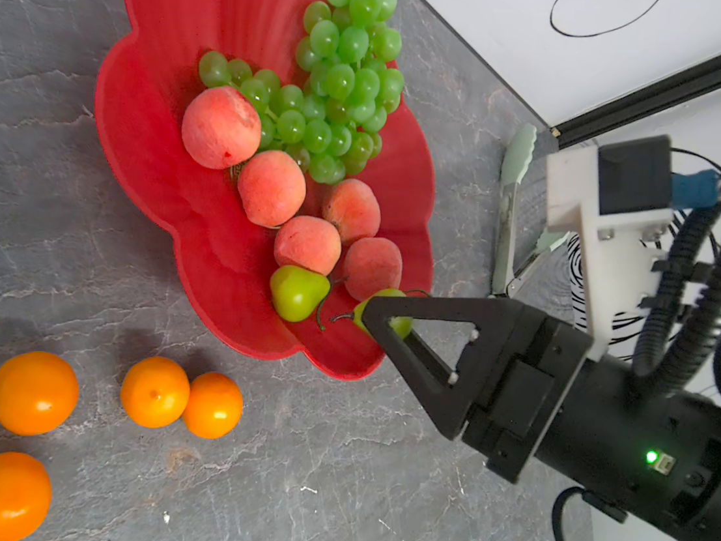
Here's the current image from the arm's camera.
Query: I'd like the distance from the camera to the spot at [611, 478]. Report lengths in millimeters. Digits only.
Result: 200
Query: Depth to the spot at [1, 23], please. Report lengths in millimeters. Digits only.
Result: 191
Query: What's the straight distance from the spot at [311, 269] over to the spot at [611, 478], in millimeters? Digits only.
Result: 173
Query: Which has the lower depth value, the spot at [157, 519] or the spot at [329, 466]?
Result: spot at [157, 519]
Query: What is the distance between the camera and the spot at [311, 269], in millimeters? Digits only.
Result: 269
Query: Please determine how far apart the spot at [157, 519] and the spot at [329, 466] are. Report lengths in millimeters. Digits only.
Result: 128
